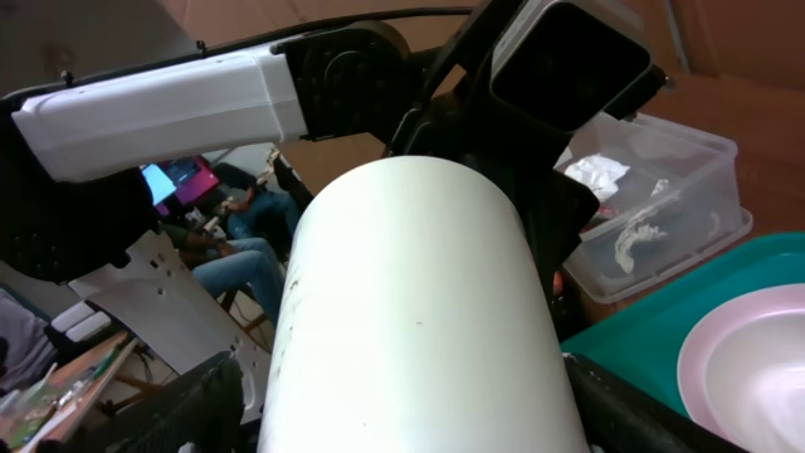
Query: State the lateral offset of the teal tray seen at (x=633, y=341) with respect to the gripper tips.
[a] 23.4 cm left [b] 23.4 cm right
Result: [b] 23.4 cm right
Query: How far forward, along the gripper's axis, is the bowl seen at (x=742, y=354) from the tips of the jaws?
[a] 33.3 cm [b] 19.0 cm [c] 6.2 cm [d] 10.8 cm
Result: [b] 19.0 cm
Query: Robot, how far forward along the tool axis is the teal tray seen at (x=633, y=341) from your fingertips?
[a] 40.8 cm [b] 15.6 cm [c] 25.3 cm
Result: [c] 25.3 cm
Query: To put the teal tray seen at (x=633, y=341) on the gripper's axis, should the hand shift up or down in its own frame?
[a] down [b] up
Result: [a] down
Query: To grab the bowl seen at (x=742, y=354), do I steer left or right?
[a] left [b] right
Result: [b] right
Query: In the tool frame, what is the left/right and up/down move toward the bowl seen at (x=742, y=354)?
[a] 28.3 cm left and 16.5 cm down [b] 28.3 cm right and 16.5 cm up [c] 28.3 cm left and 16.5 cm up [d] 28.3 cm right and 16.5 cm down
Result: [d] 28.3 cm right and 16.5 cm down
